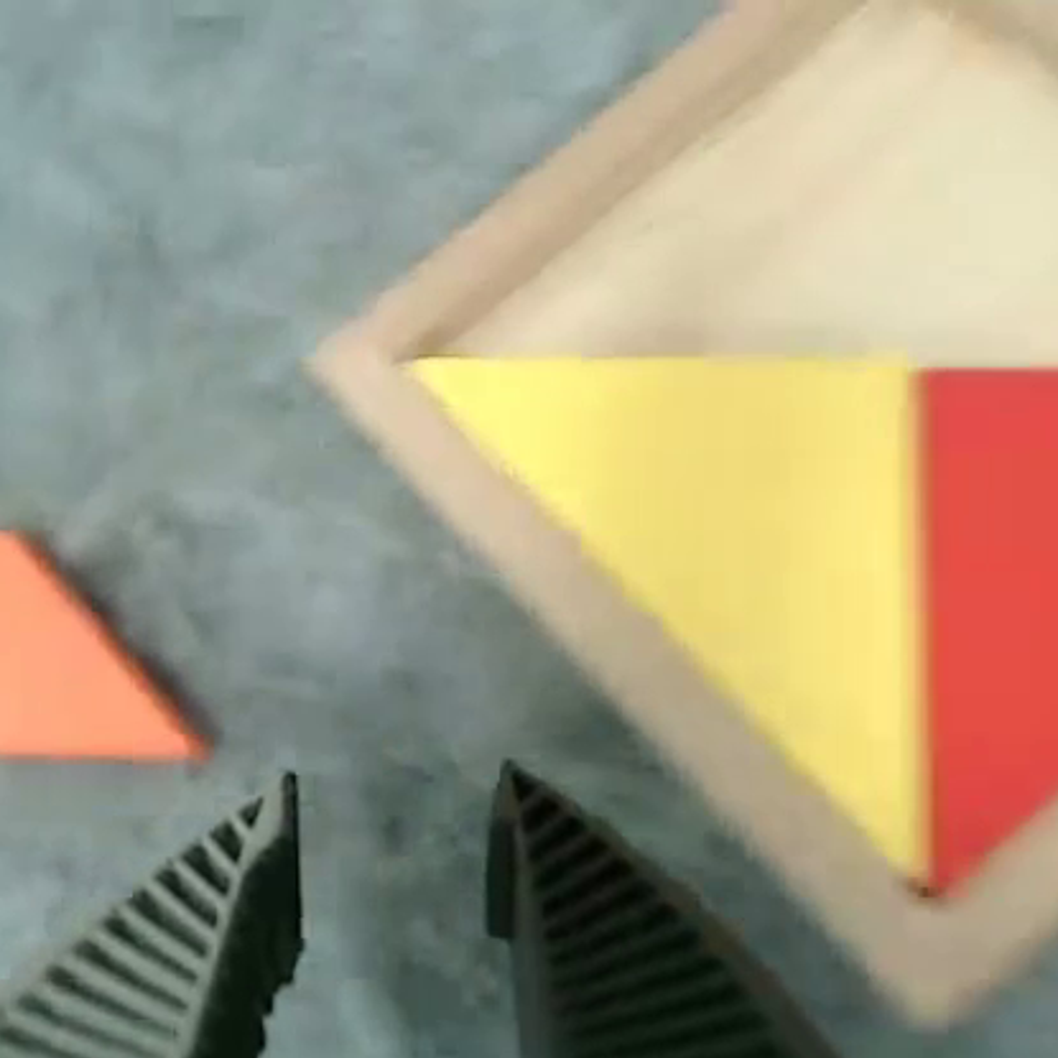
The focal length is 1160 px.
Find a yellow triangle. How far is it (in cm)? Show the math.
Position in the image: (738, 490)
Edges: (663, 621), (909, 377)
Size in pixels = √((909 - 663)² + (621 - 377)²) = 346 px
Actual size ≈ 4.0 cm
Depth = focal length × actual size / size in pixels = 1160 × 4.0 / 346 = 13.4 cm
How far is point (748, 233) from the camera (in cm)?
15.0
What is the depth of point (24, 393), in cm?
17.0
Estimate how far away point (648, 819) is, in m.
0.143
